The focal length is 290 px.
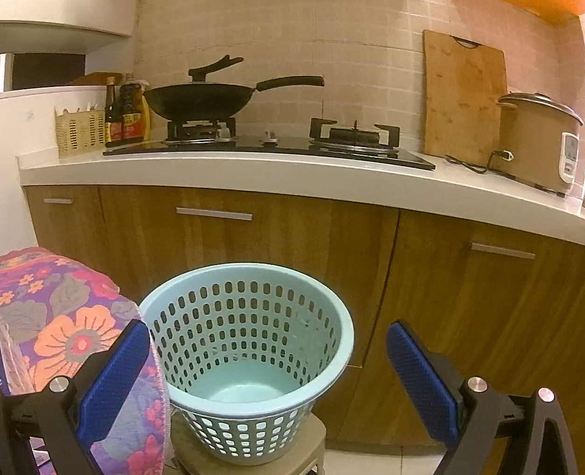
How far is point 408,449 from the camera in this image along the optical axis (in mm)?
670

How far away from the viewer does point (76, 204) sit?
0.545 metres

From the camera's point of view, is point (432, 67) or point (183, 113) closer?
point (183, 113)

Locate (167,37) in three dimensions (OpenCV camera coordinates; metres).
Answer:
(-0.484, -0.814, 0.878)

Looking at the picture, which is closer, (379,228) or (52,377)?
(52,377)

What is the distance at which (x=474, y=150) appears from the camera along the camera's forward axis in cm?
77.2

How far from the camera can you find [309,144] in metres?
0.613

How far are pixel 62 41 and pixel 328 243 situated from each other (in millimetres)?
1269

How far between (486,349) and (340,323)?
38.8cm

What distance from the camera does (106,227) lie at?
1.801 feet

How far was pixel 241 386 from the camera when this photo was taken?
19.02 inches

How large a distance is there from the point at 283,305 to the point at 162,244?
0.895 ft

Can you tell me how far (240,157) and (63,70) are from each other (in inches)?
48.58

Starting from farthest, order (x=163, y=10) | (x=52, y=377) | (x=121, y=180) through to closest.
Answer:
(x=163, y=10), (x=121, y=180), (x=52, y=377)

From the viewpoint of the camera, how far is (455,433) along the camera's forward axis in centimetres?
5.5

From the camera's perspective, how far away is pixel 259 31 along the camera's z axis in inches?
32.42

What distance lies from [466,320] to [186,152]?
2.030 ft

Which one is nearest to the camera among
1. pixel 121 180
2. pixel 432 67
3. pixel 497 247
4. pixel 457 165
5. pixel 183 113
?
pixel 497 247

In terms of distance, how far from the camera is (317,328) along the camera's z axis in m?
0.399

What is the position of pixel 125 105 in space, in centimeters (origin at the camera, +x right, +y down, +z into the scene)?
(-61.2, -50.1, 86.6)

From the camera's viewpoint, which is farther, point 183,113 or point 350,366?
point 183,113

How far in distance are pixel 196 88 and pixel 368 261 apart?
0.531 meters

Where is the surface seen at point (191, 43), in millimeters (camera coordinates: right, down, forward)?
(-370, -751, 876)
